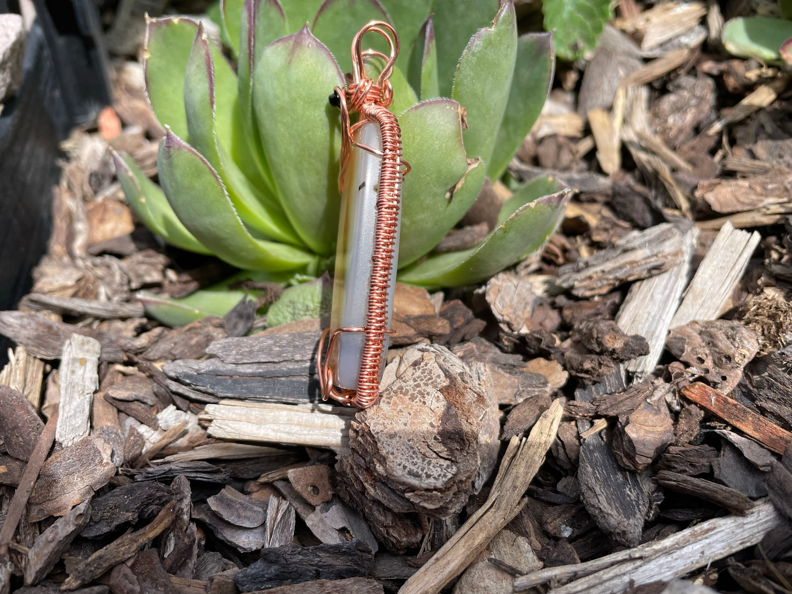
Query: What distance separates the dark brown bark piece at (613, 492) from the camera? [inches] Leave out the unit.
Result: 5.2
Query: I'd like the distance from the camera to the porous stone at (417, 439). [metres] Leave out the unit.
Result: 0.129
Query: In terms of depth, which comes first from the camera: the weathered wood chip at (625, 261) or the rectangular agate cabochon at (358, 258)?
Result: rectangular agate cabochon
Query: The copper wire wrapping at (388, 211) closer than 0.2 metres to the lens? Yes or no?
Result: yes
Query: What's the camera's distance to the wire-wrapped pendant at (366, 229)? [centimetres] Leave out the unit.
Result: 13.7
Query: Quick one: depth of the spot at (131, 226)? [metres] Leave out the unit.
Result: 0.199
